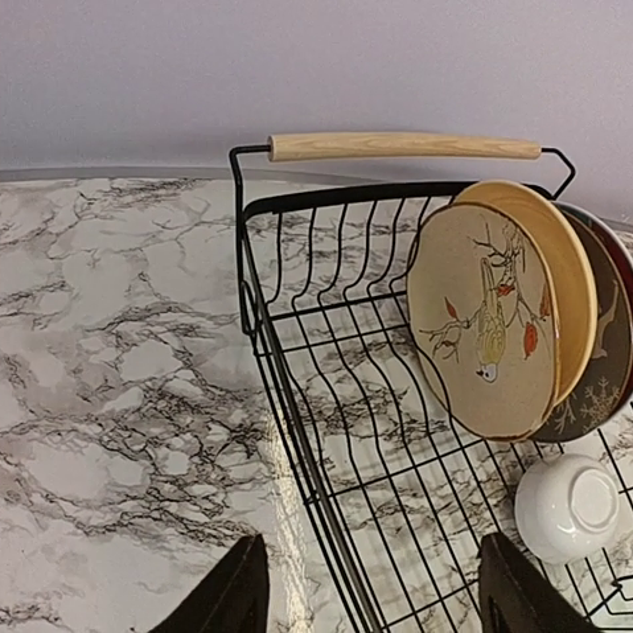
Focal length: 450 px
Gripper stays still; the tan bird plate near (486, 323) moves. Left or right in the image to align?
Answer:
left
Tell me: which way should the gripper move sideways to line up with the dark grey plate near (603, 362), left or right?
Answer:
right
